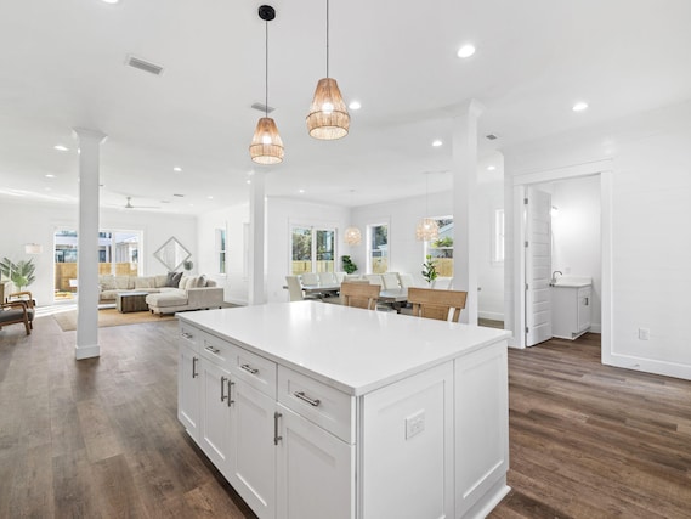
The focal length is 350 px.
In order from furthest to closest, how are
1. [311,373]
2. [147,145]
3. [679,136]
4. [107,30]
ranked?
[147,145] → [679,136] → [107,30] → [311,373]

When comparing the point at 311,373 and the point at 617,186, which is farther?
the point at 617,186

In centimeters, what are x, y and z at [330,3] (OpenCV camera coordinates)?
(-9, -154, 210)

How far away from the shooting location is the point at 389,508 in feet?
3.90

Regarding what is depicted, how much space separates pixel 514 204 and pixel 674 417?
2871mm

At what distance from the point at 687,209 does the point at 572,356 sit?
1984 mm

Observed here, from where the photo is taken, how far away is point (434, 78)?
119 inches

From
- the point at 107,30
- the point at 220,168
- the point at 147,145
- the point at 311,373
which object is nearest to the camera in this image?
the point at 311,373

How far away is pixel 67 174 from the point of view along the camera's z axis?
598 cm

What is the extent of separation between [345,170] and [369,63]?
3274mm

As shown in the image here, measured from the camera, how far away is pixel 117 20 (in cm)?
220

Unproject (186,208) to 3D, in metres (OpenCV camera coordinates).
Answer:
(-4.67, -1.49, 10.03)

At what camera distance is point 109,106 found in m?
3.43

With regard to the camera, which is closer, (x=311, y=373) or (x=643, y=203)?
(x=311, y=373)

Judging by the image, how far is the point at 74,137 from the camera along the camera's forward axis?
13.7 ft

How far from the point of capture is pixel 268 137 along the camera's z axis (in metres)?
2.23

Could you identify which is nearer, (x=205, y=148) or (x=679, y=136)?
(x=679, y=136)

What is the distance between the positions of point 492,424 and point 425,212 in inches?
276

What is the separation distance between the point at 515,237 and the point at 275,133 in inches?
150

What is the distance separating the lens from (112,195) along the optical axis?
778 cm

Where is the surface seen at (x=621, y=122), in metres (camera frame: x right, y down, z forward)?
(3.03, -1.51, 4.01)

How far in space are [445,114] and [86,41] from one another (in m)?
3.18

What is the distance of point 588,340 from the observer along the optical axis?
540 cm
